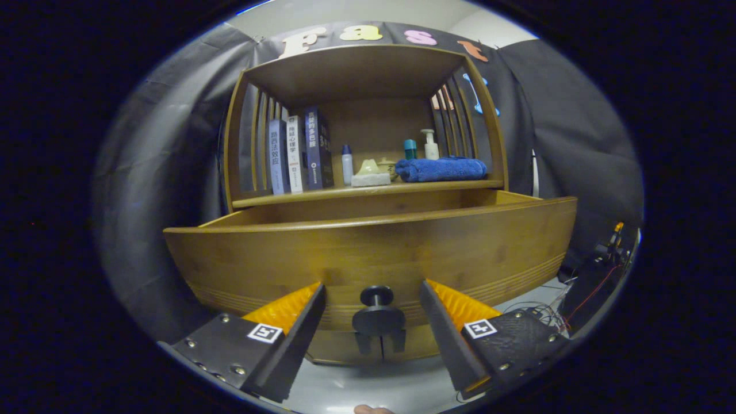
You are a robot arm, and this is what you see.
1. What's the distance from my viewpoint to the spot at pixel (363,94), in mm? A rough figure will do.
530 millimetres
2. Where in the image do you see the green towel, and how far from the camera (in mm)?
I can't see the green towel here.
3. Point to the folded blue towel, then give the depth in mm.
(441,169), 335 millimetres
